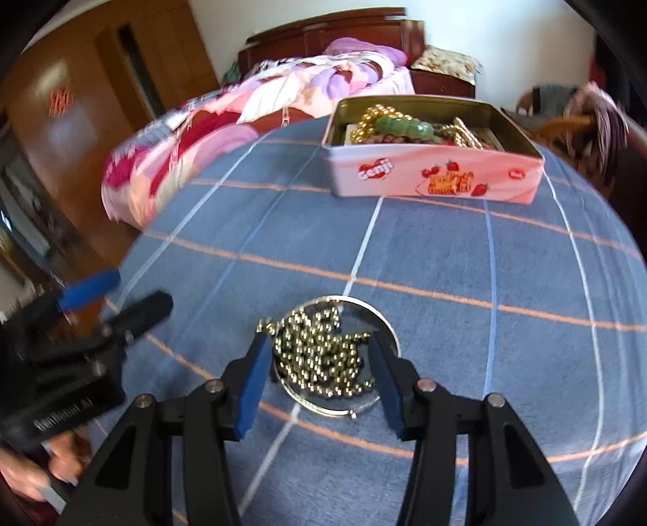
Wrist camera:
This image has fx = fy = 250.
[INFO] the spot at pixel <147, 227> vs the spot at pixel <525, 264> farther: the spot at pixel <147, 227>
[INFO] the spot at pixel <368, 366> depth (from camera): 12cm
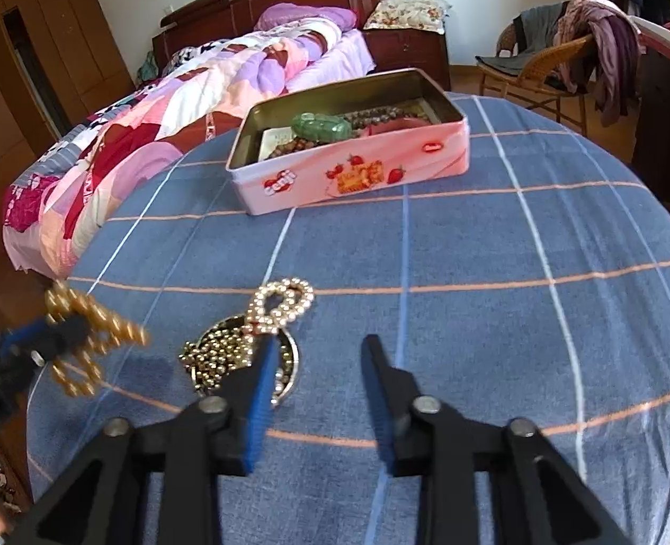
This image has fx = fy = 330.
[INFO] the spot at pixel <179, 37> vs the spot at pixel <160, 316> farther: the spot at pixel <179, 37>
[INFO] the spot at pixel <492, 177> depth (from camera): 23cm
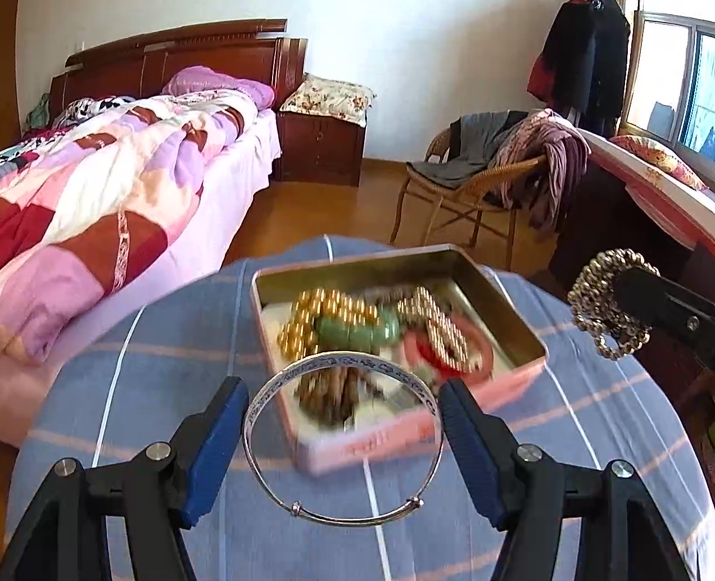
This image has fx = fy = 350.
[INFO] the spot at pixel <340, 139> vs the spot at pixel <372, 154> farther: the spot at pixel <372, 154>
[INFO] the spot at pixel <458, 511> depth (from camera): 18cm
